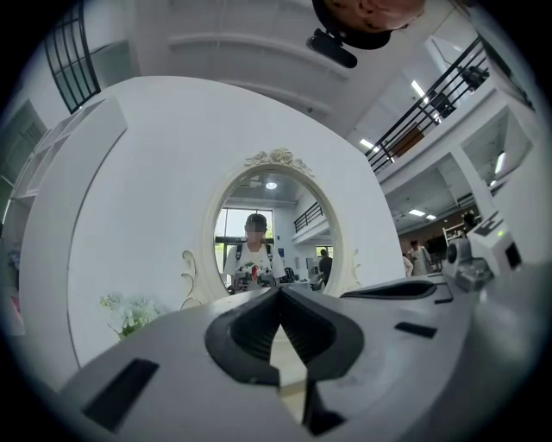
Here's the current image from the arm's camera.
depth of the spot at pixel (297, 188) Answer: 0.558 m
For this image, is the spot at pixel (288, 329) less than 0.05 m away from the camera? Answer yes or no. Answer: No
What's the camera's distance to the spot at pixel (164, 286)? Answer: 0.279 m
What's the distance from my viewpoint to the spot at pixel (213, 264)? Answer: 0.333 m
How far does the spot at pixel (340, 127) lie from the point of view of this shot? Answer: 3.613 m
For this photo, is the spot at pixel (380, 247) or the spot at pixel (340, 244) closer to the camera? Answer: The spot at pixel (340, 244)
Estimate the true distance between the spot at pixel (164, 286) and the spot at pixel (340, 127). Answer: 5.378 m
